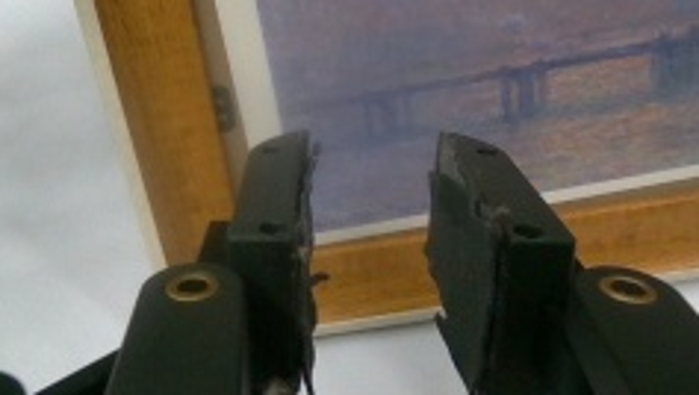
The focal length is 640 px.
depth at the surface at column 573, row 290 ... 72mm
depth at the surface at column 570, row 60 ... 179mm
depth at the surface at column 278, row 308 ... 80mm
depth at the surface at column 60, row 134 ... 275mm
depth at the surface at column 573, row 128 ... 189mm
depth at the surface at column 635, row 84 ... 184mm
